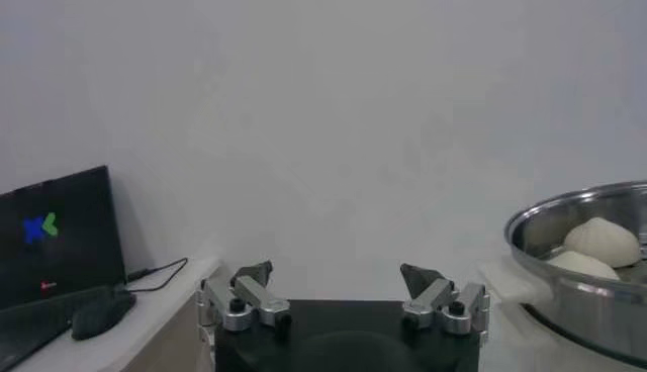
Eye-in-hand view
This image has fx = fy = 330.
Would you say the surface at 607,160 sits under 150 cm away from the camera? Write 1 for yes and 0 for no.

1

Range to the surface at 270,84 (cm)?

It's roughly 66.3 cm from the lens.

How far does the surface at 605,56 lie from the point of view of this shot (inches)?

I'd estimate 23.2 in.

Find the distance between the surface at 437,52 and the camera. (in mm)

619 mm from the camera.

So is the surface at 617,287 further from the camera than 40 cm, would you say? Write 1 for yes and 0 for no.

0

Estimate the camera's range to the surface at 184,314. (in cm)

That's 77.4 cm.

